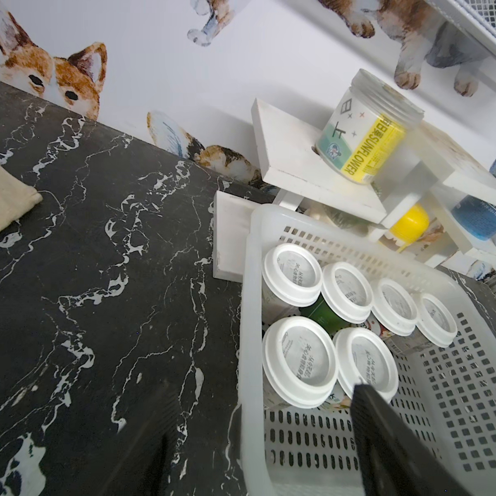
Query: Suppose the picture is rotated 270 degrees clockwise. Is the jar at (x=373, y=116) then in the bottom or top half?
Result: Top
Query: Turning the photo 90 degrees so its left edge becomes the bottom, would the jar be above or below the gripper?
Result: Above
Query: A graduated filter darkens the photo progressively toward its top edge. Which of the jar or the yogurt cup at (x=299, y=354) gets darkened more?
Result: The jar
